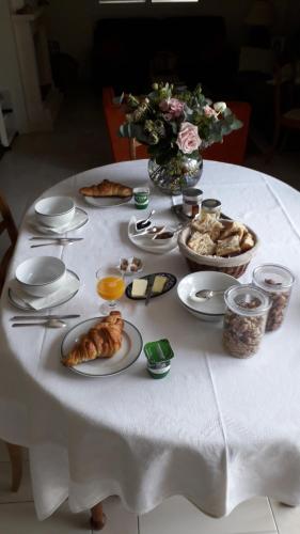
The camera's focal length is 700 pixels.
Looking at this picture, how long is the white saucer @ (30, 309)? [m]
approximately 0.193 m
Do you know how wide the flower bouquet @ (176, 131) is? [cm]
approximately 39.9 cm
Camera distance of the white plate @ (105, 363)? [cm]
approximately 174.9 cm
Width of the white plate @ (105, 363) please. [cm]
approximately 20.2 cm
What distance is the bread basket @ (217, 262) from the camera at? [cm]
approximately 194.2 cm
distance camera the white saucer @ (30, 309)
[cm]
approximately 192.6 cm
